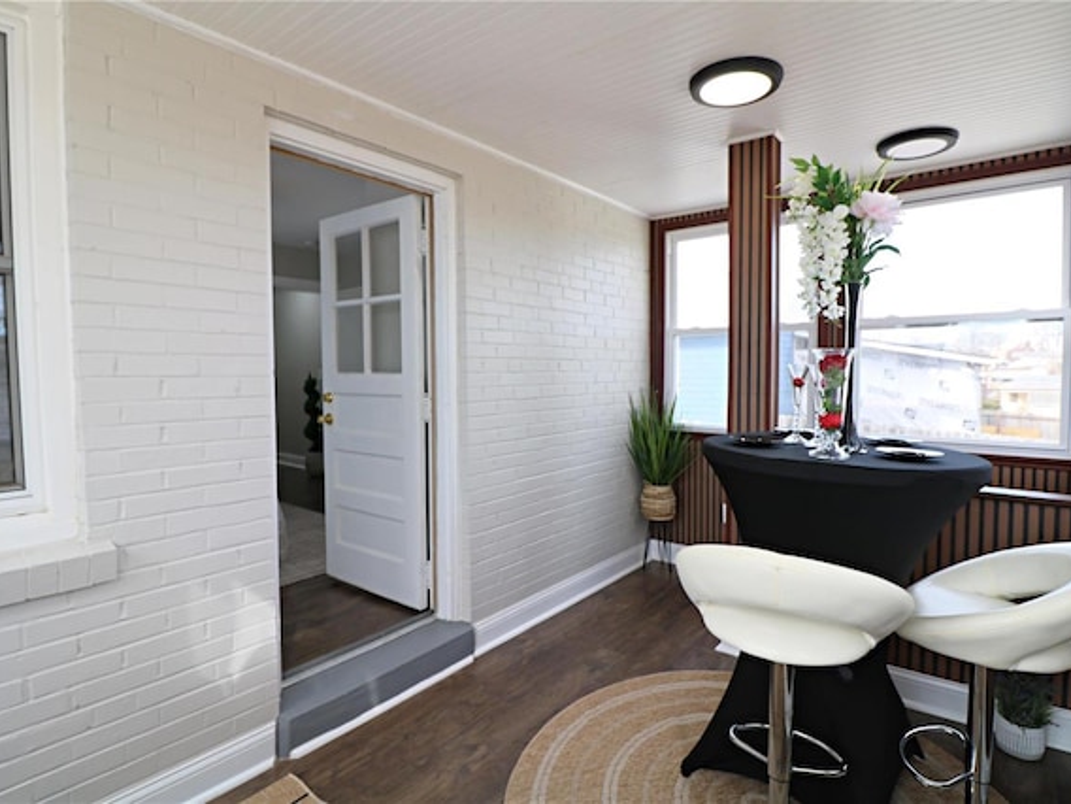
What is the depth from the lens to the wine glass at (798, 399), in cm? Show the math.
Edge pixels: (799, 364), (800, 437)
Physical size parallel to the image plane ≈ 27.2 cm
Size in the image = √((800 - 799)² + (437 - 364)²) = 73 px
Focal length ≈ 590 px
Depth = focal length × physical size / size in the image = 590 × 27.2 / 73 = 219.8 cm
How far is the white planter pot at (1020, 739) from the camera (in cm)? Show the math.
Edge pixels: (992, 730), (1047, 746)
Physical size parallel to the image plane ≈ 21.2 cm
Size in the image = √((1047 - 992)² + (746 - 730)²) = 57 px
Depth = focal length × physical size / size in the image = 590 × 21.2 / 57 = 219.4 cm
